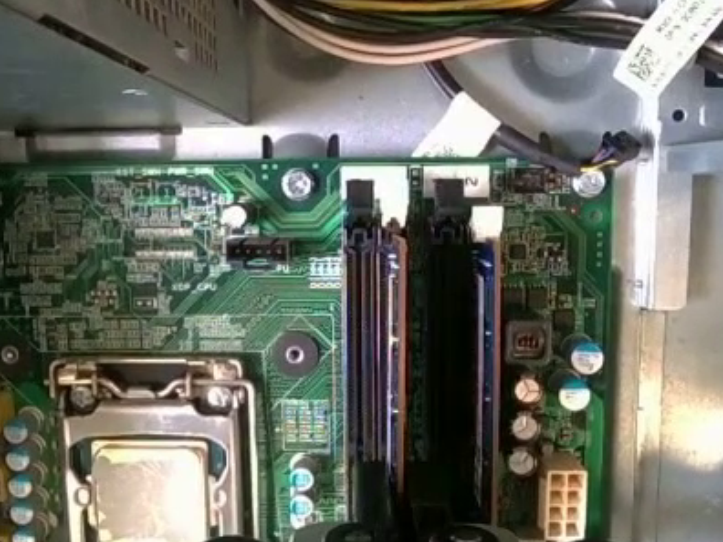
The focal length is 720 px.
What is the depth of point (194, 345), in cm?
18.6
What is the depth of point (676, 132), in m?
0.181
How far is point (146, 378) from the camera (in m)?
0.186
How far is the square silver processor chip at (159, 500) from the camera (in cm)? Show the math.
True span ≈ 3.0 cm
Edge pixels: (94, 500), (209, 500)
Apparent span = 209 − 94 = 115 px
Distance = focal length × true span / apparent span = 720 × 3.0 / 115 = 18.8 cm
